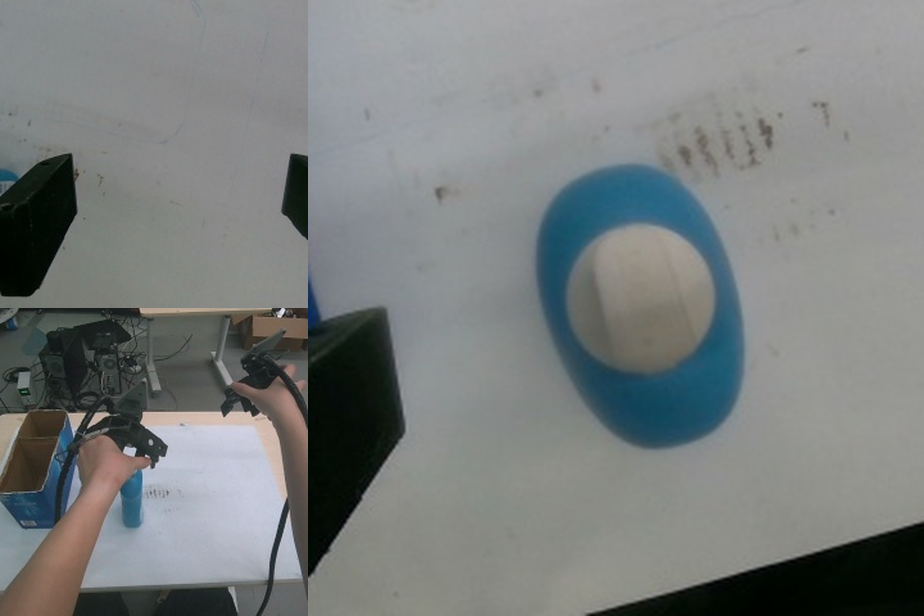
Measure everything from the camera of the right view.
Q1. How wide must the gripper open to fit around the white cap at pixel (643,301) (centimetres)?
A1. 3.2 cm.

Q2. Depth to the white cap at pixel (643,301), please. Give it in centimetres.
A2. 11.5 cm.

